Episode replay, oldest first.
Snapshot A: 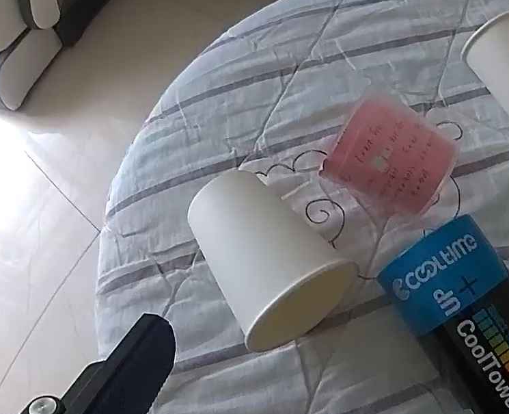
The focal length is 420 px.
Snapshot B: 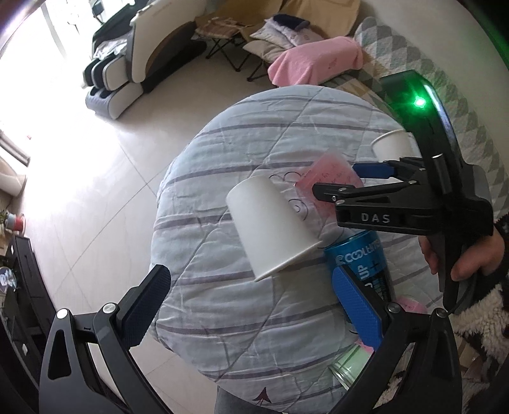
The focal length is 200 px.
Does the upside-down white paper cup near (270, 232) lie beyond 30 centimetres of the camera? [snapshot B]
No
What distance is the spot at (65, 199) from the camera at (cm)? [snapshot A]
Depth: 121.7 centimetres.
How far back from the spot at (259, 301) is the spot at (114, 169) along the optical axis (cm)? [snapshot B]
It's 81.1 centimetres deeper.
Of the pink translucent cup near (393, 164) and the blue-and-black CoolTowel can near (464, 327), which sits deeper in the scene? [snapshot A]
the pink translucent cup
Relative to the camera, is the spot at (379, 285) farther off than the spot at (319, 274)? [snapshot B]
No
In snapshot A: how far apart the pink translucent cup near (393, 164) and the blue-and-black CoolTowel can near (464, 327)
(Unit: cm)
Approximately 9.9 centimetres.
